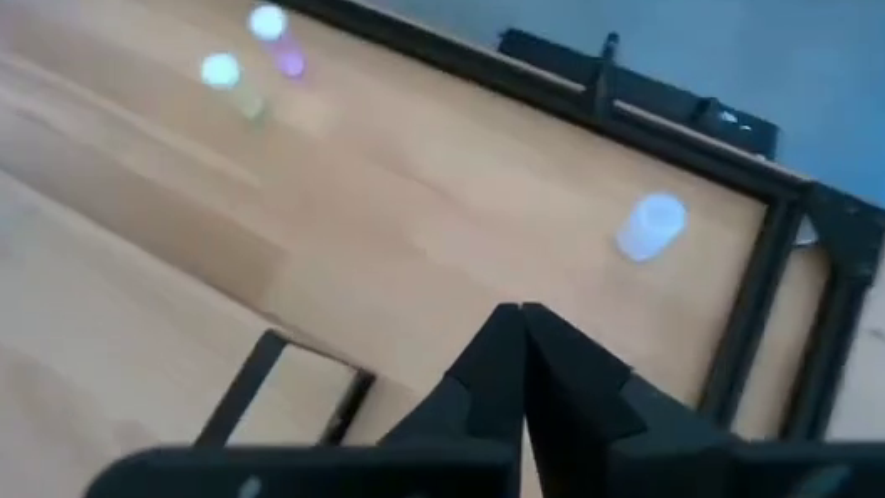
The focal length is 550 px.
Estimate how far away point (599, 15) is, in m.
1.468
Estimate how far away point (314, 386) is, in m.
0.340
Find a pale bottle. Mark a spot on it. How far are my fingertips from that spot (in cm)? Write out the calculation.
Where the fingertips would meet: at (522, 325), depth ~ 10.9 cm
Pale bottle: at (651, 225), depth ~ 35.8 cm
Forward = object depth - fingertip depth = 35.8 - 10.9 = 24.9 cm
Right of the fingertips ~ 11.0 cm
Down from the fingertips ~ -2.3 cm
Straight-line distance = sqrt(forward**2 + right**2 + down**2) = sqrt(24.9**2 + 11.0**2 + (-2.3)**2) = 27.3 cm
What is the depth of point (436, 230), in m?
0.418
